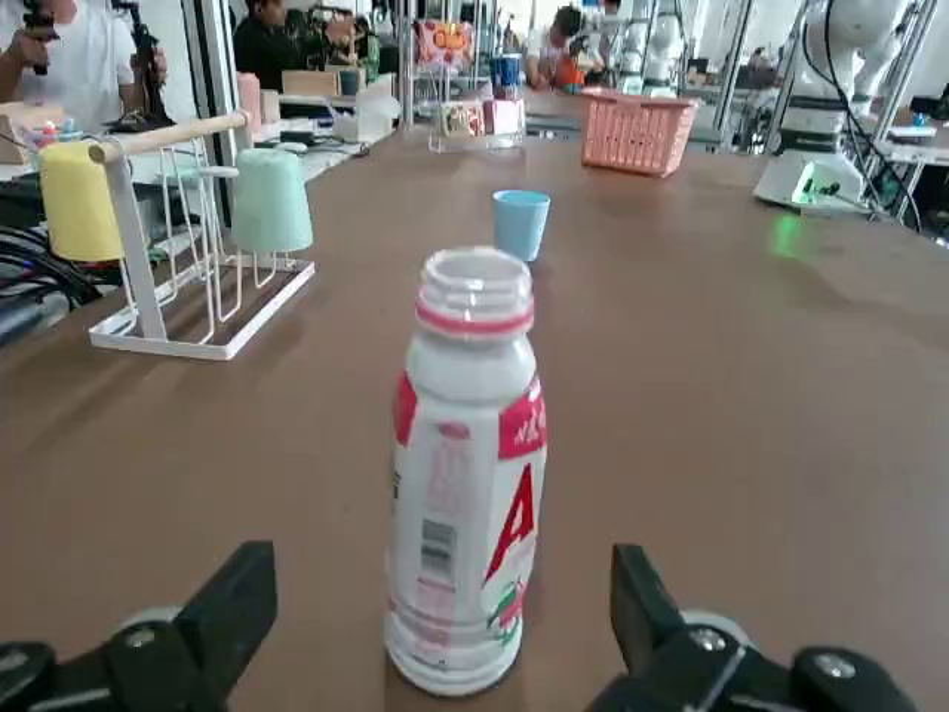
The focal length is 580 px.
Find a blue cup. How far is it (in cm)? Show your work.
Position in the image: (522, 211)
Opposite edges: (494, 226), (544, 226)
Size in pixels = 544 - 494 = 50 px
Actual size ≈ 6.7 cm
Distance from the camera = focal length · actual size / size in pixels = 580 · 6.7 / 50 = 77.7 cm
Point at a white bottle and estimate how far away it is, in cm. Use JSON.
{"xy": [469, 404], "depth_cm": 19.5}
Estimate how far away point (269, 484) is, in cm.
37.7
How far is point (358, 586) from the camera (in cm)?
31.3
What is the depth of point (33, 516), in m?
0.340
